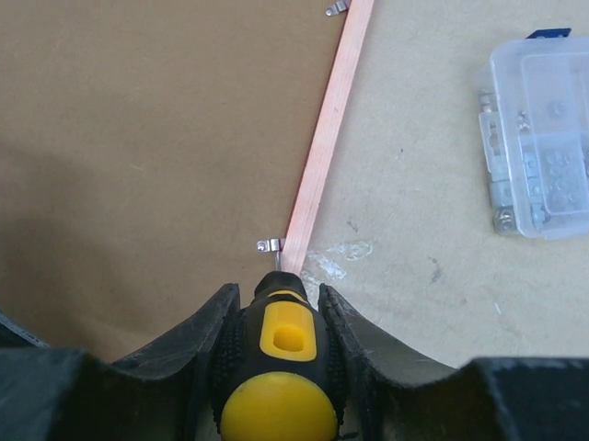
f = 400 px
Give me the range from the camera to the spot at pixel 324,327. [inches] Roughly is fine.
Approximately 4 in.

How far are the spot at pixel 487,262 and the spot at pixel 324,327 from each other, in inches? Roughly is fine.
Approximately 9 in.

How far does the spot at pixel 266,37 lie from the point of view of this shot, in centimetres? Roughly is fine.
Approximately 28 cm.

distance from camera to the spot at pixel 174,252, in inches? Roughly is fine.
Approximately 10 in.

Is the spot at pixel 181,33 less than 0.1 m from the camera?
No.

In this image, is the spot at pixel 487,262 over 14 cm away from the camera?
Yes.

